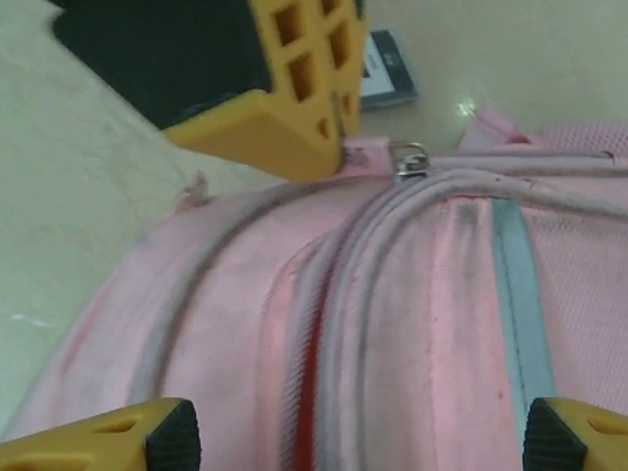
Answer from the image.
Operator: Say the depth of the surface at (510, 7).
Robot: About 385 mm.
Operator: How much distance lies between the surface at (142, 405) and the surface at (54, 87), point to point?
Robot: About 278 mm.
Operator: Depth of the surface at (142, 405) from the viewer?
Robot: About 90 mm.
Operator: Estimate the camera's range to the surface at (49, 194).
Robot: About 294 mm.
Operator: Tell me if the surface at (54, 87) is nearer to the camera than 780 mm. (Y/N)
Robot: Y.
